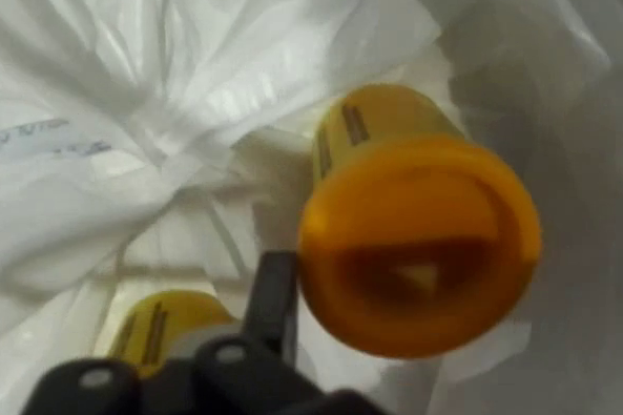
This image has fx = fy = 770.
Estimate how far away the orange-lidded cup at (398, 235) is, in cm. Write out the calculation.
Actual span: about 4.8 cm
Endpoints: (322, 326), (476, 144)
Span in pixels = sqrt((476 - 322)^2 + (326 - 144)^2) = 238 px
Depth = focal length * actual span / span in pixels = 770 * 4.8 / 238 = 15.5 cm
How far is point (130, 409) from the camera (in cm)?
10.7
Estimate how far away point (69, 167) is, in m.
0.19
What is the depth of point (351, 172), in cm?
14.7
